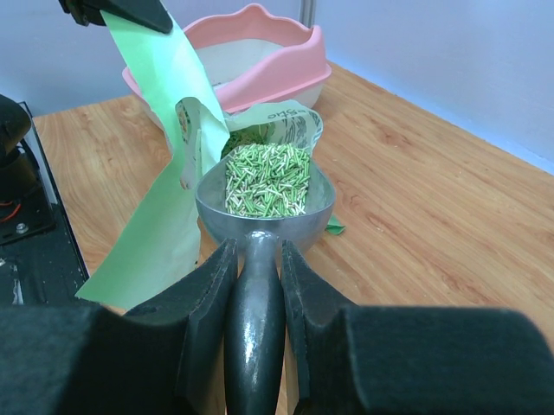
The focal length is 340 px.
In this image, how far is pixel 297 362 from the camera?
6.1 cm

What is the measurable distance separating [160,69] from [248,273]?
231mm

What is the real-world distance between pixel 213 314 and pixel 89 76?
813mm

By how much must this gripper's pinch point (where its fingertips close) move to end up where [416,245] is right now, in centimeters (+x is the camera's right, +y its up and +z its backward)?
(19.7, -3.5, -30.1)

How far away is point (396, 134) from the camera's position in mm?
651

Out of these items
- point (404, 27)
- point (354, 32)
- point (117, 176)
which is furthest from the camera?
point (354, 32)

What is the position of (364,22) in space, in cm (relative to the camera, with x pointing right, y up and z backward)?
(21.7, 43.9, -80.2)

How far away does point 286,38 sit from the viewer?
0.720 meters

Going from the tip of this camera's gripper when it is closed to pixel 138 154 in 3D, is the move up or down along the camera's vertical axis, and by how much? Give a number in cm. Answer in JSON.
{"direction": "up", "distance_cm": 10.7}

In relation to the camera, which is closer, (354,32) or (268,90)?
(268,90)

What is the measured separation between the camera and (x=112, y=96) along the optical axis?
776mm

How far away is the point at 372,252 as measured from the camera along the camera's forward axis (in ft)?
1.445

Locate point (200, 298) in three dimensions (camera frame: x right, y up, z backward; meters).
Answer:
(-0.018, -0.023, -0.083)

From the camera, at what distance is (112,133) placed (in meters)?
0.619

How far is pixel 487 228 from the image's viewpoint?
47.8cm

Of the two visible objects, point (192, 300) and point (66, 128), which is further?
point (66, 128)

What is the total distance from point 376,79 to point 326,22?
0.726ft

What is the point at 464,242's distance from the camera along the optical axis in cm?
45.7

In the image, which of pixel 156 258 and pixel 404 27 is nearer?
pixel 156 258

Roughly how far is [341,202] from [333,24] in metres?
0.606

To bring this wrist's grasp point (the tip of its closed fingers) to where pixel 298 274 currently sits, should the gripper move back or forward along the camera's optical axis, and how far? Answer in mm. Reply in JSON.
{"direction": "back", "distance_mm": 47}

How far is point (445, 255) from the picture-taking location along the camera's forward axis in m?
0.440

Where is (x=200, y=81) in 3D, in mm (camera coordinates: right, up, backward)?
(-61, 103, -278)

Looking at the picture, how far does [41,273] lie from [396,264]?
1.428ft

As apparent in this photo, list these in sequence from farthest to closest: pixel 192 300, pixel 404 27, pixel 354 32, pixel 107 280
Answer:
pixel 354 32 > pixel 404 27 > pixel 107 280 > pixel 192 300

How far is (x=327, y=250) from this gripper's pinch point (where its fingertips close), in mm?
303

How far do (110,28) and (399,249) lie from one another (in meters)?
0.403
